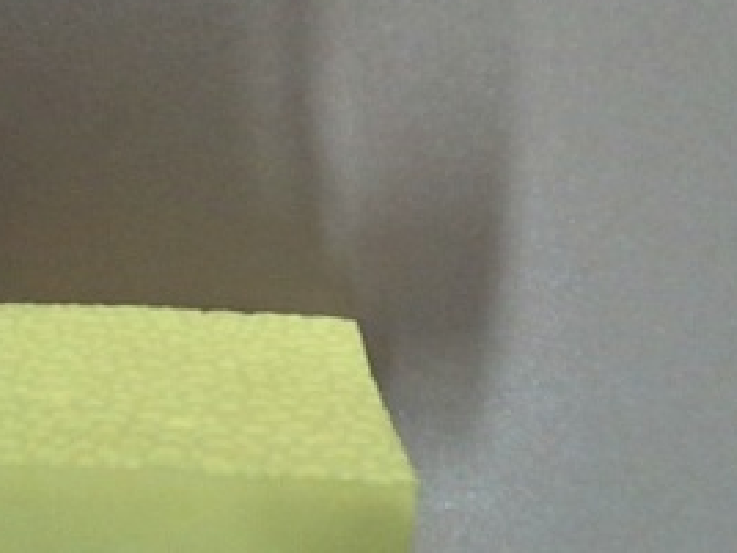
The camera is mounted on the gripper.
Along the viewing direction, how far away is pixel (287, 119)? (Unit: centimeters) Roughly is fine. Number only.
16

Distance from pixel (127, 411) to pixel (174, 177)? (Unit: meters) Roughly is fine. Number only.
0.05

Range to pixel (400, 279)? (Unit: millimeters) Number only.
167

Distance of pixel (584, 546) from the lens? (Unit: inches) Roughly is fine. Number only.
7

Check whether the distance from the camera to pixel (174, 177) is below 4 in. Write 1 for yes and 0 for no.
0

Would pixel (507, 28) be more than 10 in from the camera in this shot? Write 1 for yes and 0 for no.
0

